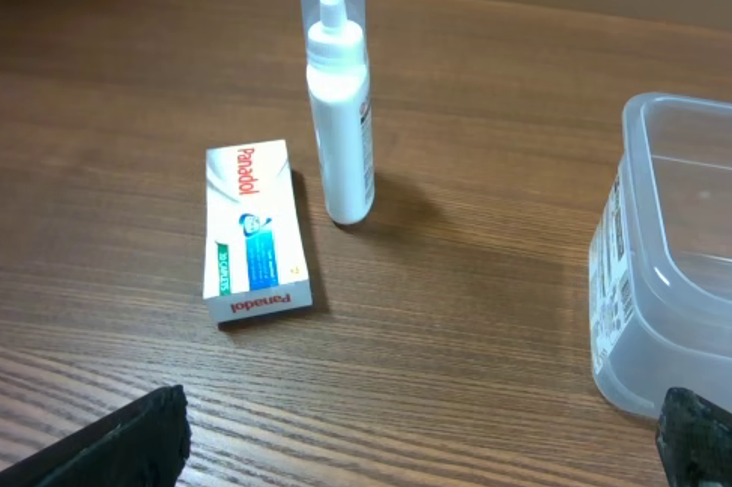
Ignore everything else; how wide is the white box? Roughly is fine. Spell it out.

Five centimetres

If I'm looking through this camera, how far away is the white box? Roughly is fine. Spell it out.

Twenty-four centimetres

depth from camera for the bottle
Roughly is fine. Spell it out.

Twenty-two centimetres

